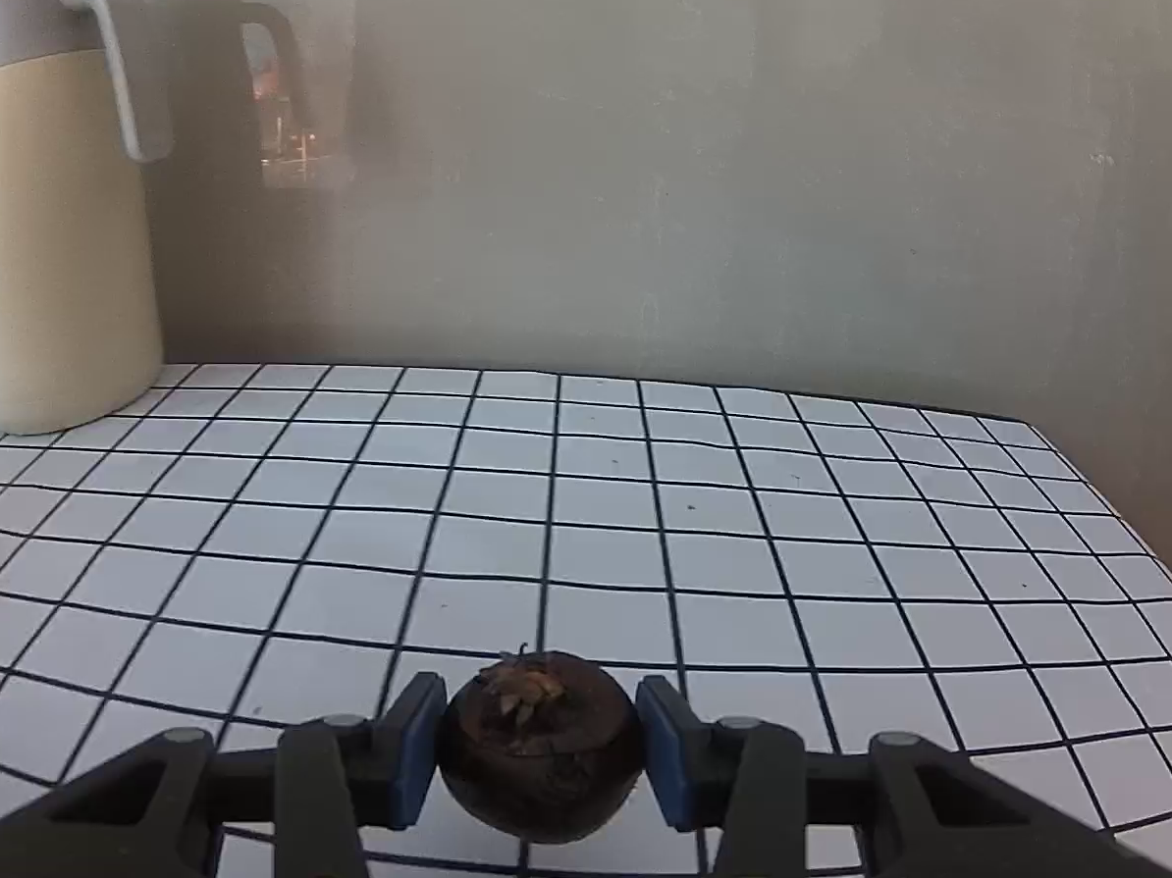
**Question:** In a camera coordinate system whose z axis points into the scene, would the cream thermos jug sit at a lower z than the dark round mangosteen?
**Answer:** no

**Question:** From the camera's view, the space between the dark round mangosteen and the cream thermos jug lies on which side of the cream thermos jug, left or right?
**Answer:** right

**Question:** Sliding a ruler held flat across the picture from its bottom edge upward, which of the cream thermos jug or the dark round mangosteen does the ruler reach first?
**Answer:** the dark round mangosteen

**Question:** Which direction, left or right, should a viewer glance to move from the dark round mangosteen over to the cream thermos jug in this picture?
**Answer:** left

**Question:** Turn the image a quarter turn anticlockwise: which of the cream thermos jug or the dark round mangosteen is then nearer the left-hand edge?
**Answer:** the cream thermos jug

**Question:** If you ran a tape measure from the lens to each object, which of the dark round mangosteen or the cream thermos jug would give the smaller reading?
**Answer:** the dark round mangosteen

